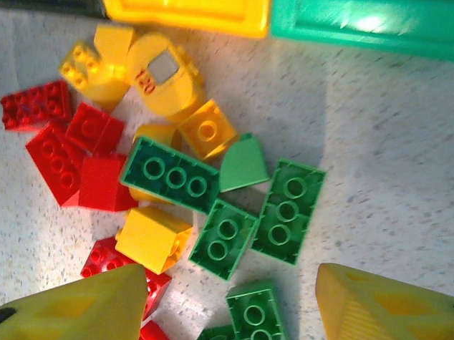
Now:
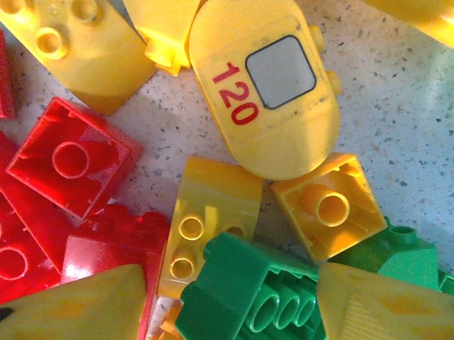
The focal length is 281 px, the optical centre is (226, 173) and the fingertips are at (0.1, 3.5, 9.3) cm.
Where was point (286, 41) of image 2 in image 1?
[164, 53]
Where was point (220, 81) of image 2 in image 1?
[137, 78]
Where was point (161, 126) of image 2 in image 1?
[134, 112]
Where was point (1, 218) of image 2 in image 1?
[63, 160]
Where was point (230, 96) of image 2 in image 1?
[142, 83]
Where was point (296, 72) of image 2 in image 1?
[169, 65]
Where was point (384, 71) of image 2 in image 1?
[243, 59]
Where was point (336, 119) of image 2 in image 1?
[190, 81]
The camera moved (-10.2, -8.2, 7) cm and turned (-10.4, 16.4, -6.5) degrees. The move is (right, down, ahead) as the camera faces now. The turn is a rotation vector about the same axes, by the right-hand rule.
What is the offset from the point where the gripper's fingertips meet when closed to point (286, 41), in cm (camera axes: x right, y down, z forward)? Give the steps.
Same point in image 1: (164, 53)
Lens distortion: small
Corrected for the turn = (164, 53) rotated by (10.4, -16.4, 6.5) degrees = (80, -46)
Parallax in x = 80 - 286 = -206 px
Pixels from centre = 80 - 226 = -146 px
Depth = (focal length * move right - pixels from centre * move ahead) / parallax = (281 * (-10.2) - (-146) * 7) / (-206) = (-2866.2 - (-1022)) / (-206) = -1844.2 / (-206) = 9.0 cm
Right of the camera = (x - centre x) * depth / focal length = (286 - 226) * 9.0 / 281 = 1.9 cm
Down from the camera = (y - centre y) * depth / focal length = (41 - 173) * 9.0 / 281 = -4.2 cm
Offset = (right, down, depth) - fingertips = (1.9, -4.2, 9.0) - (0.1, 3.5, 9.3) = (1.8, -7.7, -0.3) cm
Between the fingers? no
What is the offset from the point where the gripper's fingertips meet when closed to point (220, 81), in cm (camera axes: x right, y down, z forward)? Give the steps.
Same point in image 1: (137, 78)
Lens distortion: small
Corrected for the turn = (137, 78) rotated by (10.4, -16.4, 6.5) degrees = (41, -21)
Parallax in x = 41 - 220 = -179 px
Pixels from centre = 41 - 226 = -185 px
Depth = (focal length * move right - pixels from centre * move ahead) / parallax = (281 * (-10.2) - (-185) * 7) / (-179) = (-2866.2 - (-1295)) / (-179) = -1571.2 / (-179) = 8.8 cm
Right of the camera = (x - centre x) * depth / focal length = (220 - 226) * 8.8 / 281 = -0.2 cm
Down from the camera = (y - centre y) * depth / focal length = (81 - 173) * 8.8 / 281 = -2.9 cm
Offset = (right, down, depth) - fingertips = (-0.2, -2.9, 8.8) - (0.1, 3.5, 9.3) = (-0.3, -6.4, -0.5) cm
Between the fingers? no
